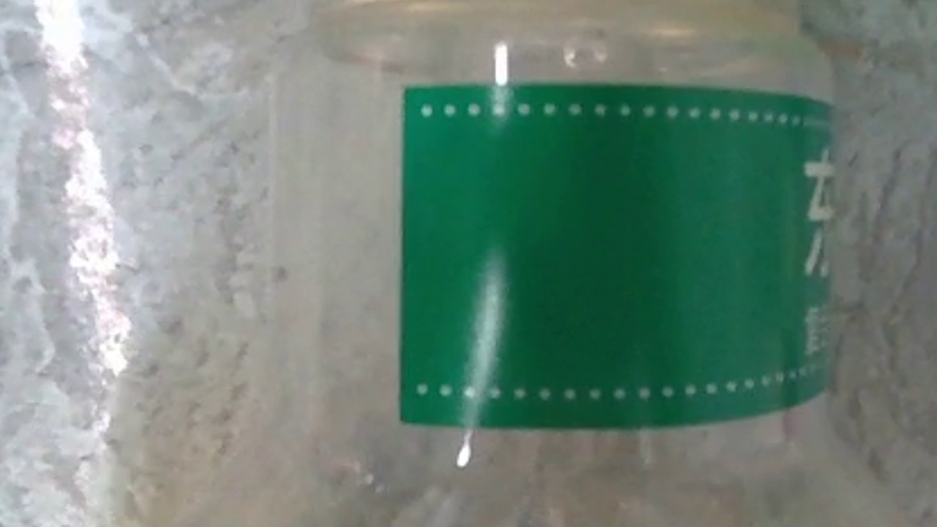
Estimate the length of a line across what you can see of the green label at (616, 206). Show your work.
True size ≈ 2.6 cm
Endpoints: (616, 87), (616, 428)
Apparent size = 428 - 87 = 341 px
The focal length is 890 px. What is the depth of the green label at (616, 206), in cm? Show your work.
Depth = focal length × true size / apparent size = 890 × 2.6 / 341 = 6.8 cm
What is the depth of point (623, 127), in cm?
6.7
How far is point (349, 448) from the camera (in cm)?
7.8
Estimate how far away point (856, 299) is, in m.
0.10
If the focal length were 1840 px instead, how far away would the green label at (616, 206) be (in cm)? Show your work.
Depth = focal length × true size / apparent size = 1840 × 2.6 / 341 = 14.0 cm
